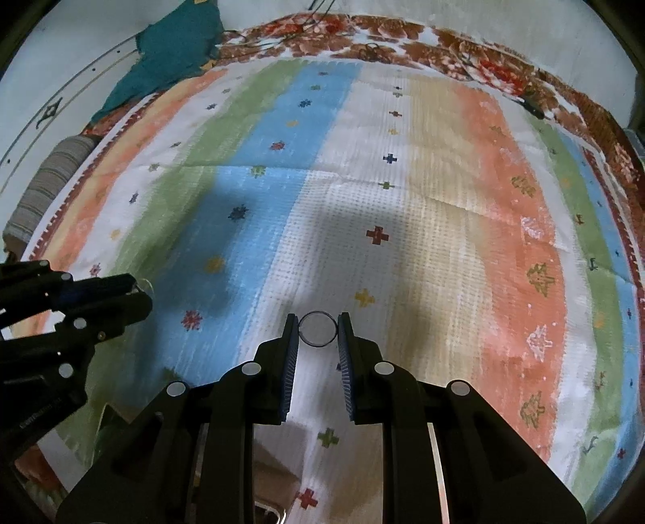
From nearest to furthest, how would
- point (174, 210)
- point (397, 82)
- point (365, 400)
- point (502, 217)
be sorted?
point (365, 400), point (502, 217), point (174, 210), point (397, 82)

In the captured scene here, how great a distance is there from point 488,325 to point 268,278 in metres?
0.20

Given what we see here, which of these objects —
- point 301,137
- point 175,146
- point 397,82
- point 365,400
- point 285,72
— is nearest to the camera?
point 365,400

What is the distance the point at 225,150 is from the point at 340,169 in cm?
16.5

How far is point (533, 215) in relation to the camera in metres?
0.22

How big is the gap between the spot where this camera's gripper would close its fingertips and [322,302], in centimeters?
6.7

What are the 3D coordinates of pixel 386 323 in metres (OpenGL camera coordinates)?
(0.051, -0.046, -0.185)

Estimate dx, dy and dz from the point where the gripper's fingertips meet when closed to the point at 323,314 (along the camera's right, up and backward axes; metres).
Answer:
(0.000, -0.003, -0.063)

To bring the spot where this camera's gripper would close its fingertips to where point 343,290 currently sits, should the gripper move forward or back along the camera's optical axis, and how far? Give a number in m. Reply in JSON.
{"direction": "forward", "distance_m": 0.070}

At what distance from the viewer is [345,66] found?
0.41 meters

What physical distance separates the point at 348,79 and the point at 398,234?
359 millimetres

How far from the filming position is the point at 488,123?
1.006 ft

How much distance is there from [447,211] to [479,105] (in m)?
0.33

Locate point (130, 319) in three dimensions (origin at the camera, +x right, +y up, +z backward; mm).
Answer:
(-102, -30, -101)

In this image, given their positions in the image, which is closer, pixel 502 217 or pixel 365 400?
pixel 365 400

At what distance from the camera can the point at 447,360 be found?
16.7cm

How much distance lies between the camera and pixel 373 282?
20.0 cm

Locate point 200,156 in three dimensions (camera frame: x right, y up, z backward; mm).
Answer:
(-170, 150, -296)

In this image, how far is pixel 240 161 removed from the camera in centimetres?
28.1

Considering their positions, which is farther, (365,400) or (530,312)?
(530,312)

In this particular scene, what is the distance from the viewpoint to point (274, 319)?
194 millimetres

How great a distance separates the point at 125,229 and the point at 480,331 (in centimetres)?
41.4

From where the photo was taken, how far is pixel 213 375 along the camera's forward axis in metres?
0.17

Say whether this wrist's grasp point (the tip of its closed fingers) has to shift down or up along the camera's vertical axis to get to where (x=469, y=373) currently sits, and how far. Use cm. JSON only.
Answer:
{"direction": "down", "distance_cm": 5.3}

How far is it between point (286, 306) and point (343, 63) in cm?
53.7

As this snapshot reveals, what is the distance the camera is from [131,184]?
0.29 metres

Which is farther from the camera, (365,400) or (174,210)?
(174,210)
